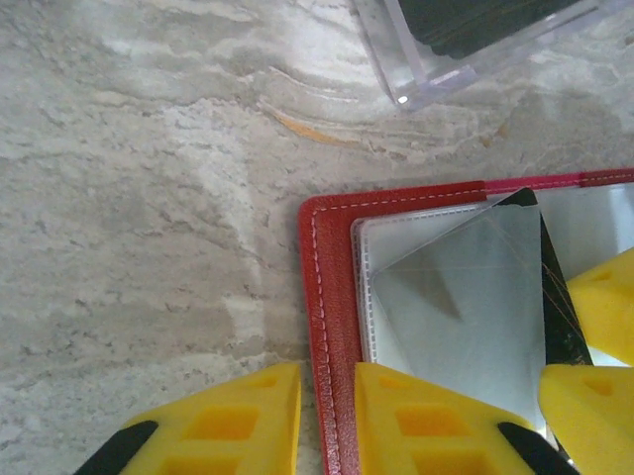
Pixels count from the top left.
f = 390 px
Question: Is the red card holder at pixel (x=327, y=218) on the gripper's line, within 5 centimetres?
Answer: Yep

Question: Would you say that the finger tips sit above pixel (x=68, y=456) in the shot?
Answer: Yep

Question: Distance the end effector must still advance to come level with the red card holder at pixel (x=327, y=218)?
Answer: About 0.9 inches

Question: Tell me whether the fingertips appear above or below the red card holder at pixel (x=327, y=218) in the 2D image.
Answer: Below

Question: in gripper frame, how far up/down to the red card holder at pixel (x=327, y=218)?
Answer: 1.3 inches up

